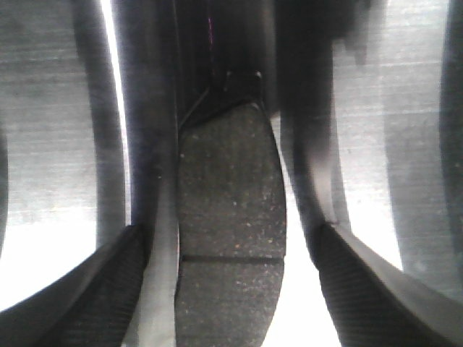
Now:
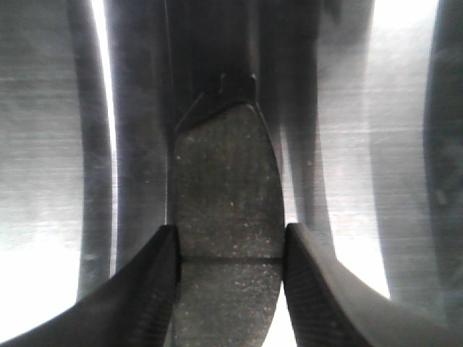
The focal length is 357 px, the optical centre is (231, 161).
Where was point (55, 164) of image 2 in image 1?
[65, 154]
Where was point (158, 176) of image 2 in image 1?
[171, 167]
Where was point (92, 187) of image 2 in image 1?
[103, 178]
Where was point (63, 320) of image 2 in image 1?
on the gripper
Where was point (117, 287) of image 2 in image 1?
on the gripper
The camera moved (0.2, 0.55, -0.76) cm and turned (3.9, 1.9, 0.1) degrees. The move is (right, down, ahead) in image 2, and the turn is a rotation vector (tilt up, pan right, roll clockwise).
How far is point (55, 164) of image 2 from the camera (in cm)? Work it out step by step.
Same point in image 1: (65, 154)
Lens distortion: small
Without the rotation = (65, 154) rotated by (-3.9, -1.9, -0.1) degrees = (50, 179)
Shift in y = 179 - 164 = 15 px
Pixels from centre = 179 - 161 = 18 px
Depth = (focal length * move down - pixels from centre * move ahead) / shift = (357 * 0.55 - 18 * (-0.76)) / 15 = (196.35 - (-13.68)) / 15 = 210.03 / 15 = 14.0 cm
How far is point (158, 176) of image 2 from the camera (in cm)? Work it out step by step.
Same point in image 1: (171, 167)
Lens distortion: small
Without the rotation = (171, 167) rotated by (-3.9, -1.9, -0.1) degrees = (159, 192)
Shift in y = 192 - 176 = 16 px
Pixels from centre = 192 - 161 = 31 px
Depth = (focal length * move down - pixels from centre * move ahead) / shift = (357 * 0.55 - 31 * (-0.76)) / 16 = (196.35 - (-23.56)) / 16 = 219.91 / 16 = 13.7 cm
